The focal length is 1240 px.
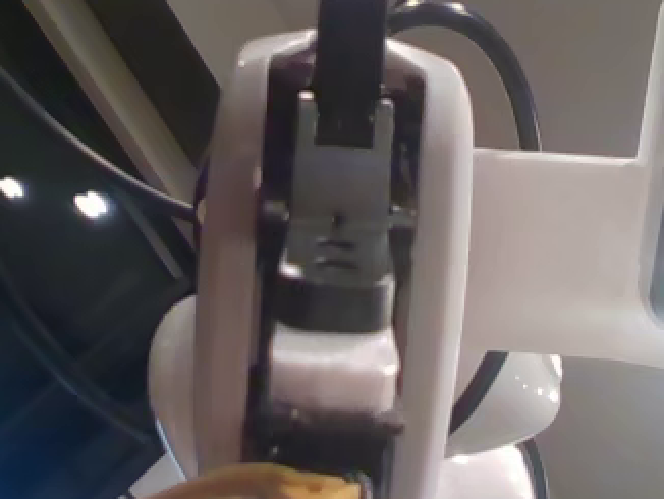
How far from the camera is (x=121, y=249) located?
3174 mm

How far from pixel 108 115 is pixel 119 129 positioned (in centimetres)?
3.5

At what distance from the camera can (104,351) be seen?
3189 mm

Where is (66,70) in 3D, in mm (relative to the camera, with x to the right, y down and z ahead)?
(-567, -381, 2685)

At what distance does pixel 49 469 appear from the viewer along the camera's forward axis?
3185 millimetres

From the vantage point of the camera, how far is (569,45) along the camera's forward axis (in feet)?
6.35

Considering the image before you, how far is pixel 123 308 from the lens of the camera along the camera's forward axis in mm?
3196

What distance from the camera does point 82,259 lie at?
312.4 centimetres

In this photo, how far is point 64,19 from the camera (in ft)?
8.16

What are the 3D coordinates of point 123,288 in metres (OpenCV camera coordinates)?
(-0.536, 0.100, 3.188)

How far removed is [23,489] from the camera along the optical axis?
3148mm

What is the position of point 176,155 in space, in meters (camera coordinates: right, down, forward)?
(-0.323, -0.194, 2.593)

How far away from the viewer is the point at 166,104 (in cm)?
255.2
